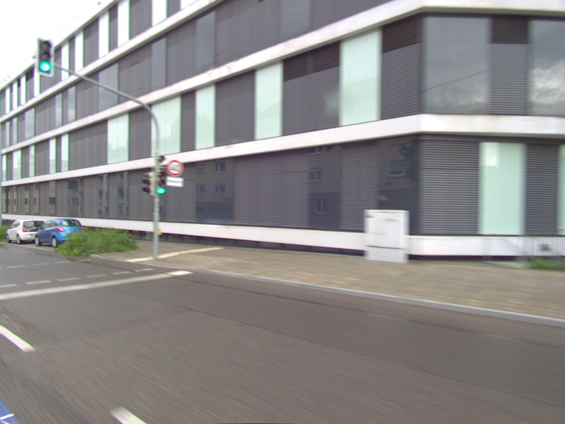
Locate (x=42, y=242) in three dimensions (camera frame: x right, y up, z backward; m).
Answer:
(-13.20, -1.63, -18.50)

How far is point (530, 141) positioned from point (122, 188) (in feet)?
68.9

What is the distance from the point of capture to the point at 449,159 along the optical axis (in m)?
11.2

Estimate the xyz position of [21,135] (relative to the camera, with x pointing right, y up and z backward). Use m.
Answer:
(-27.32, 7.76, -34.93)

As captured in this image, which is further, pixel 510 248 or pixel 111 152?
pixel 111 152

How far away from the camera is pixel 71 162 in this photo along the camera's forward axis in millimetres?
26958

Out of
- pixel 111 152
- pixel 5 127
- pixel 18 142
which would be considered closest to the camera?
pixel 111 152

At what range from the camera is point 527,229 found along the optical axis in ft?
38.2

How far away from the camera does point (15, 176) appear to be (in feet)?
117

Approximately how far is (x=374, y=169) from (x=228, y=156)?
264 inches

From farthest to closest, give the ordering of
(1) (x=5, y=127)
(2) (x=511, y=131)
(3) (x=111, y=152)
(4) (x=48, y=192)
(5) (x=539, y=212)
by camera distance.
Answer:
(1) (x=5, y=127), (4) (x=48, y=192), (3) (x=111, y=152), (5) (x=539, y=212), (2) (x=511, y=131)

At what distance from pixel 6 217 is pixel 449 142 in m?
43.7

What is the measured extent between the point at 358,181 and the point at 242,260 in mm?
4746

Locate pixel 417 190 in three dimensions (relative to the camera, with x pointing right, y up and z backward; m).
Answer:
(4.12, 0.63, -11.12)

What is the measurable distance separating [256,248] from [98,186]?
15.4 metres

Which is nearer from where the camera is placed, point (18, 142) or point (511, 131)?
point (511, 131)

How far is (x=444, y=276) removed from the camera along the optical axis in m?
8.31

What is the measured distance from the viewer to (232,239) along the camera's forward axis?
15481mm

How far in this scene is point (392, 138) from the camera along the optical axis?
11.6 metres

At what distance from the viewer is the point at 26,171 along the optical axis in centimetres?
3362

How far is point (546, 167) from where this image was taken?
11.7 meters

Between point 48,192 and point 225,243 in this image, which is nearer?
point 225,243

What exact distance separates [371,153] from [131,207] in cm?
1567
